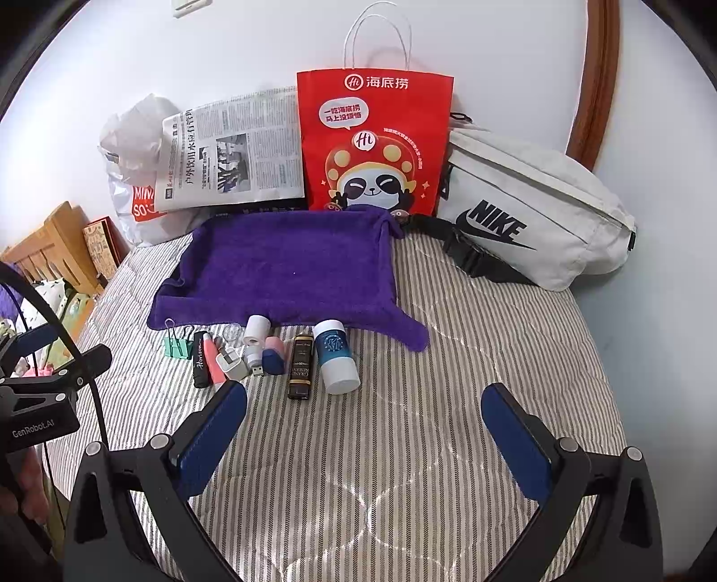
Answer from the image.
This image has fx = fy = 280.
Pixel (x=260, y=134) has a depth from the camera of 363 millimetres.
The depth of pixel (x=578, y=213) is 277 millimetres.
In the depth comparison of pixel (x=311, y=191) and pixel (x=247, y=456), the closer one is pixel (x=247, y=456).
